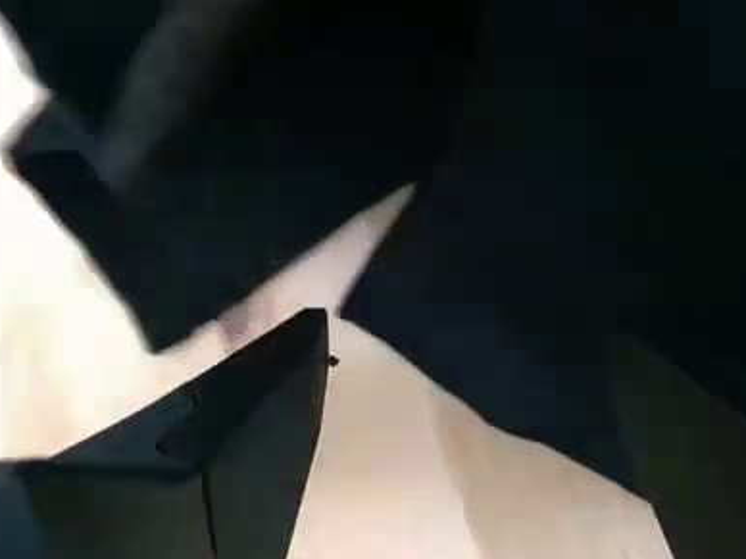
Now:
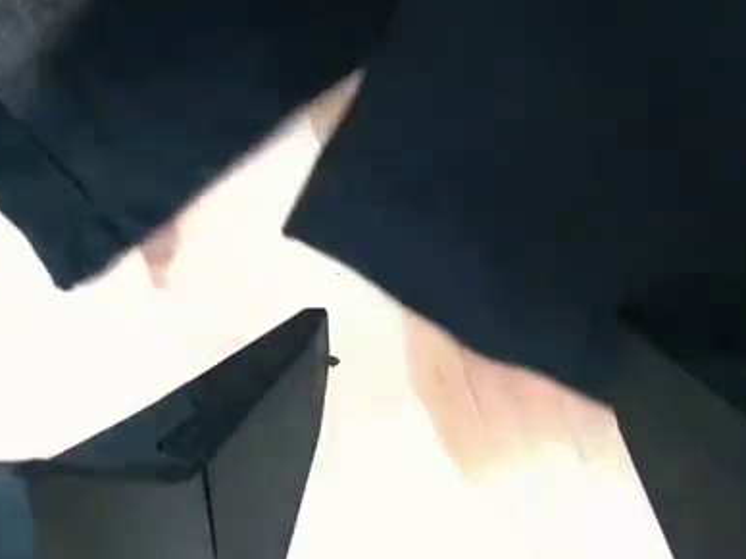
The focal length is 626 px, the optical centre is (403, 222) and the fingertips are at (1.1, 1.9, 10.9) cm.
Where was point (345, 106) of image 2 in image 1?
[396, 214]
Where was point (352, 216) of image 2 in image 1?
[399, 304]
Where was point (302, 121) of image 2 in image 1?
[361, 227]
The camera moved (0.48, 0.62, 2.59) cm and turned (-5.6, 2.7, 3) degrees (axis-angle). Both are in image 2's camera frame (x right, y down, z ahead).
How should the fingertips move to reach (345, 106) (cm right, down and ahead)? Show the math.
Match in image 1: (396, 214)
Lens distortion: small
Without the rotation = (396, 214) rotated by (5.6, -2.7, -3) degrees = (364, 154)
Disparity in y = 154 - 106 = 48 px
Pixels from centre = 154 - 222 = -68 px
Depth = (focal length · move down - pixels from centre · move ahead) / disparity = (626 · 0.62 - (-68) · 2.59) / 48 = (388.12 - (-176.12)) / 48 = 564.24 / 48 = 11.8 cm
Right of the camera = (x - centre x) · depth / focal length = (345 - 403) · 11.8 / 626 = -1.1 cm
Down from the camera = (y - centre y) · depth / focal length = (106 - 222) · 11.8 / 626 = -2.2 cm
From the fingertips = (right, down, depth) - fingertips = (-1.1, -2.2, 11.8) - (1.1, 1.9, 10.9) = (-2.2, -4.1, 0.9) cm
Between the fingers? no
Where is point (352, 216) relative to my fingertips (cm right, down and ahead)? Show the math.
Match in image 1: (399, 304)
Lens distortion: small
Without the rotation = (399, 304) rotated by (5.6, -2.7, -3) degrees = (372, 243)
Disparity in y = 243 - 216 = 27 px
Pixels from centre = 243 - 222 = 21 px
Depth = (focal length · move down - pixels from centre · move ahead) / disparity = (626 · 0.62 - 21 · 2.59) / 27 = (388.12 - 54.39) / 27 = 333.73 / 27 = 12.4 cm
Right of the camera = (x - centre x) · depth / focal length = (352 - 403) · 12.4 / 626 = -1.0 cm
Down from the camera = (y - centre y) · depth / focal length = (216 - 222) · 12.4 / 626 = -0.1 cm
From the fingertips = (right, down, depth) - fingertips = (-1.0, -0.1, 12.4) - (1.1, 1.9, 10.9) = (-2.1, -2.0, 1.5) cm
Between the fingers? no
